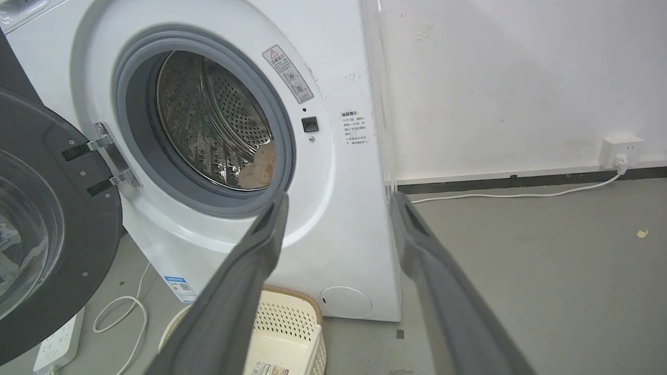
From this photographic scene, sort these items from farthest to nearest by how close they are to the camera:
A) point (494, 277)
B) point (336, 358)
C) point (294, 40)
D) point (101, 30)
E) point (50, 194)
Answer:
point (494, 277), point (336, 358), point (50, 194), point (101, 30), point (294, 40)

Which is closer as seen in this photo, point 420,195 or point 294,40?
point 294,40

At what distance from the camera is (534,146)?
796 mm

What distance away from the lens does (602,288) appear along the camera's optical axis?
1.737ft

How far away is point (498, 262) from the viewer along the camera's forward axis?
0.653 m

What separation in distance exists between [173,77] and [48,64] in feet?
0.631

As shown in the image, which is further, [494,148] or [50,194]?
[494,148]

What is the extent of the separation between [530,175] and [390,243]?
2.315ft

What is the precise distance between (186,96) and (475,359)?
0.626 meters

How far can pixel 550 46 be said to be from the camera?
2.165 ft

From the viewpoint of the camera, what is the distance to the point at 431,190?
37.55 inches

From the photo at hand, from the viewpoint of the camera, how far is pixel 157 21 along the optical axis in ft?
1.137

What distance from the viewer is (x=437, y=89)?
2.557ft

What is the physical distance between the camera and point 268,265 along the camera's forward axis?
3.31 inches

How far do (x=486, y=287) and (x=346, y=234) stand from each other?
1.362 ft

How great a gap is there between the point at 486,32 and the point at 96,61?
880 millimetres

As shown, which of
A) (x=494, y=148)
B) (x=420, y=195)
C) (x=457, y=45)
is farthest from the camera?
(x=420, y=195)

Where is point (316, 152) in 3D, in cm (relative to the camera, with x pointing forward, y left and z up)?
(39.5, 2.2, 5.0)

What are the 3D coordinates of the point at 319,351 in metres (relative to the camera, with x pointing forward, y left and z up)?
(0.449, 0.020, -0.298)

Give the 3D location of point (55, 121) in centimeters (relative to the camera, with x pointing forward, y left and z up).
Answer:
(40.5, 45.9, 10.5)

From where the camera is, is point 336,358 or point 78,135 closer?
point 78,135

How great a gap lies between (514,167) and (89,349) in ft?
4.625

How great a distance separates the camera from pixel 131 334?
0.701 m
